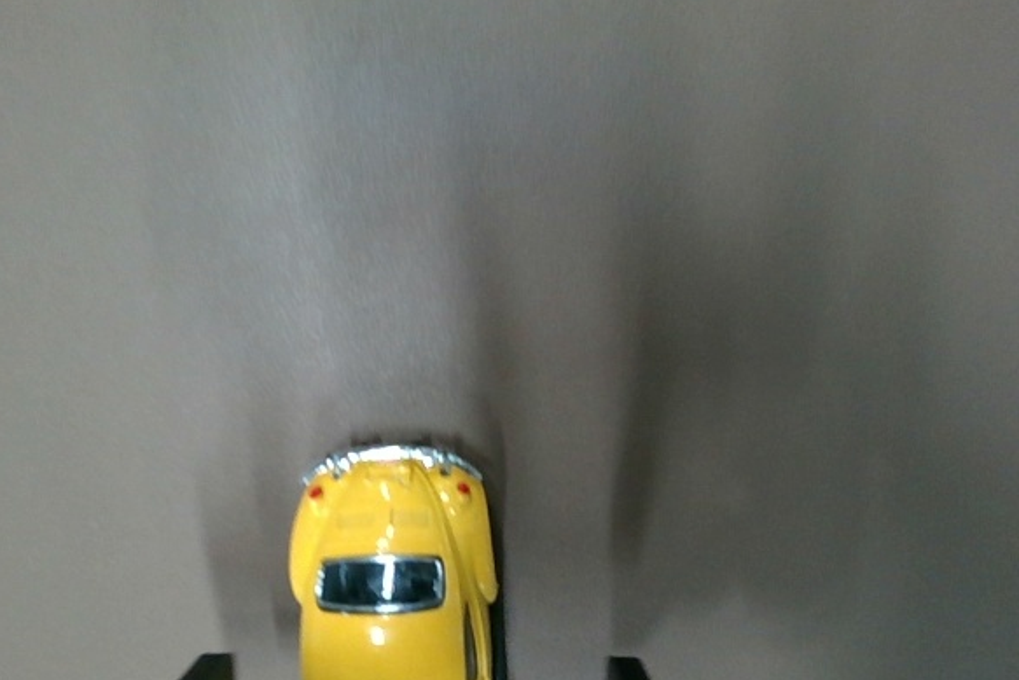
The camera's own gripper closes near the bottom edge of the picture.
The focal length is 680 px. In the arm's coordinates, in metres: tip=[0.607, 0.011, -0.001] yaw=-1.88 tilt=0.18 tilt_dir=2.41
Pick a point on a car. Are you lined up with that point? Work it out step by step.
Car: pixel (399, 656)
Spot straight below the gripper: (422, 674)
Gap right in the image ~ -0.001 m
Gap up in the image ~ 0.021 m
Image right, in the arm's axes = (cos(yaw), sin(yaw)) = (cos(-1.88), sin(-1.88)) = (-0.304, -0.953)
Image up, in the arm's axes = (-sin(yaw), cos(yaw)) = (0.953, -0.304)
Move = gap right * image right + gap up * image up = -0.001 * (-0.304, -0.953) + 0.021 * (0.953, -0.304) = (0.020, -0.005) m
Target = tip + move = (0.607, 0.011) + (0.020, -0.005) = (0.627, 0.006) m
Length of the move = sqrt(0.020**2 + (-0.005)**2) = 0.021 m
Lined up (within 0.02 m)? 0.021 >= 0.02, so no
